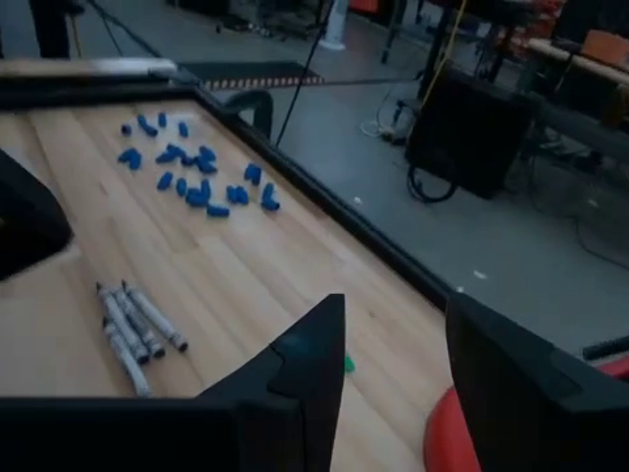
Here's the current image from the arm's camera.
Question: Determine whether the point at (92, 374) is positioned farther from the camera than the point at (592, 171). (yes/no)
Answer: no

Question: Determine whether the point at (507, 92) is positioned farther from the camera than the point at (469, 386). (yes/no)
Answer: yes

Question: Determine whether the point at (136, 327) is positioned farther from the camera than the point at (176, 72). (yes/no)
Answer: no

Question: What is the depth value of the point at (578, 380)?
Answer: 59 millimetres

